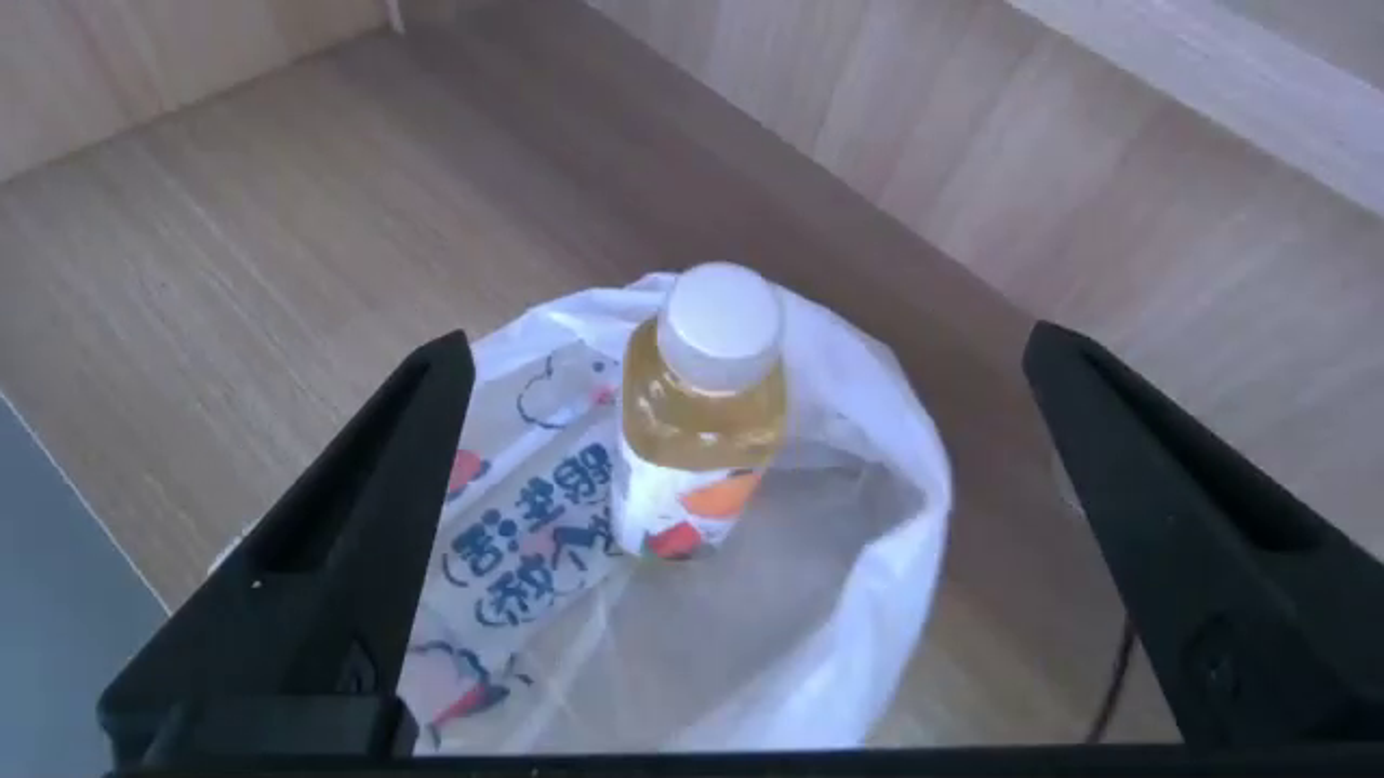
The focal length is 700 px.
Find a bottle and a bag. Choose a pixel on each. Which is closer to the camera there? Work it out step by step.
Bottle: at (703, 396), depth: about 23.2 cm
Bag: at (589, 649), depth: about 33.3 cm
Depths: 23.2 < 33.3
Answer: bottle
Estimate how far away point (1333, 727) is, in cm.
6.2
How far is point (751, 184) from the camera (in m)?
0.493
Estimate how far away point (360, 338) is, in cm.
39.9
